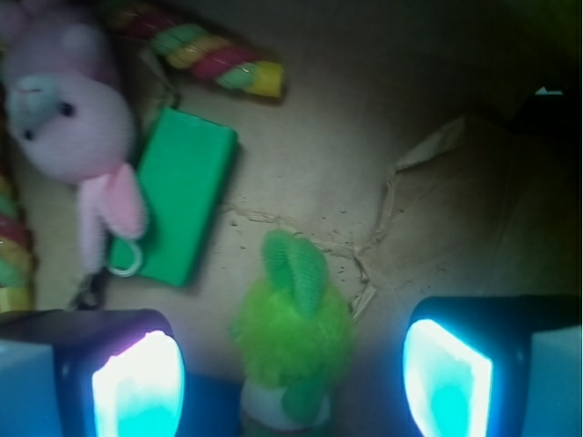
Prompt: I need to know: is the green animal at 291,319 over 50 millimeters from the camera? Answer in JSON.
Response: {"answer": true}

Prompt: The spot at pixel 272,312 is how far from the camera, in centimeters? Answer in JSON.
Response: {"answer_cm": 10.0}

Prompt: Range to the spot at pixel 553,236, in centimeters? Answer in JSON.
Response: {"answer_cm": 10.8}

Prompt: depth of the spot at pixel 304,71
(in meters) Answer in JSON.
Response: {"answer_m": 0.129}

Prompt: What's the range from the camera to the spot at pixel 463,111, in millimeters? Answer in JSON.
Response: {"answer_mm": 123}

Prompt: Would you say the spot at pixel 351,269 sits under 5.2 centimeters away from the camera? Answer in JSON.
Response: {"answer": false}

